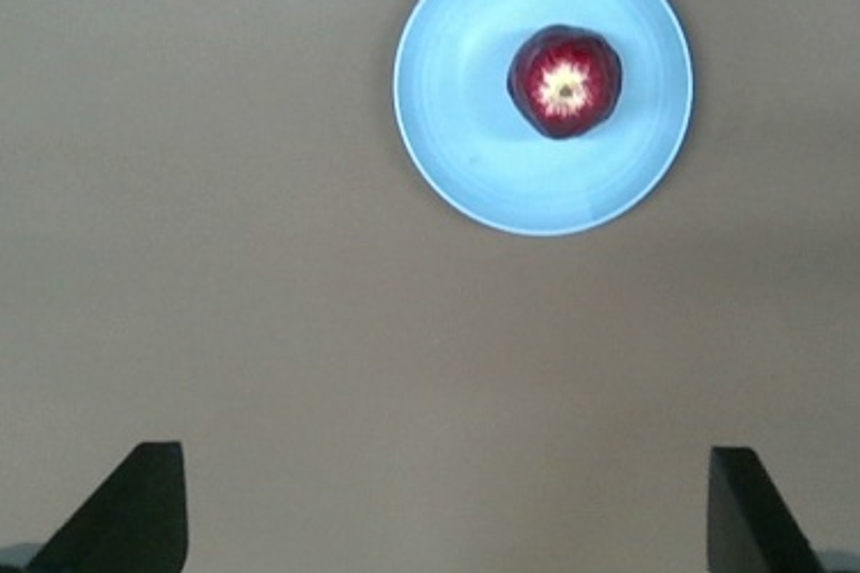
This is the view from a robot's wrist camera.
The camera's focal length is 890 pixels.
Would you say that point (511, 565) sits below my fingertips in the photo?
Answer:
Yes.
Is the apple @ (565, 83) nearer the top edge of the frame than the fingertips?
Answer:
Yes.
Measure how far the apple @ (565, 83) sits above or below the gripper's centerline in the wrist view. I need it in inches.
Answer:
3.0 inches up.
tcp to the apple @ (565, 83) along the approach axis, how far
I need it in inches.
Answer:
14.8 inches.
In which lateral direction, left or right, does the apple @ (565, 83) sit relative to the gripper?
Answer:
Right.
